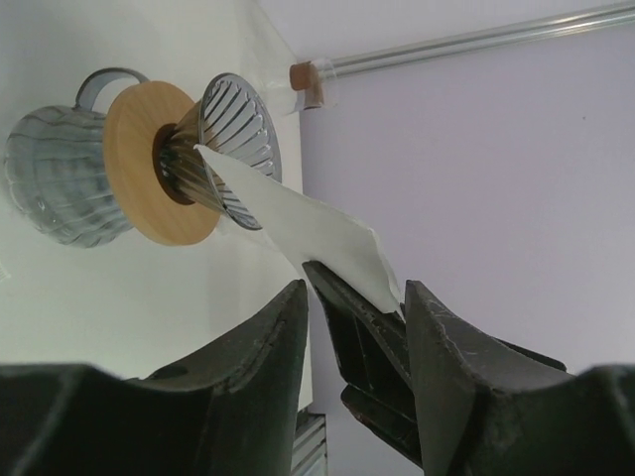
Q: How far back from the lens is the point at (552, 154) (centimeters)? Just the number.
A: 76.8
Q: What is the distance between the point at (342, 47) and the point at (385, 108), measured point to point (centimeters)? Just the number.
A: 15.1
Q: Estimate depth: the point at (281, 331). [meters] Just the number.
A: 0.098
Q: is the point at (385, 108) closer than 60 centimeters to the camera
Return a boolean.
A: False
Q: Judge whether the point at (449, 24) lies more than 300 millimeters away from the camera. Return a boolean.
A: True
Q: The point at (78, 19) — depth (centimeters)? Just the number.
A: 39.2
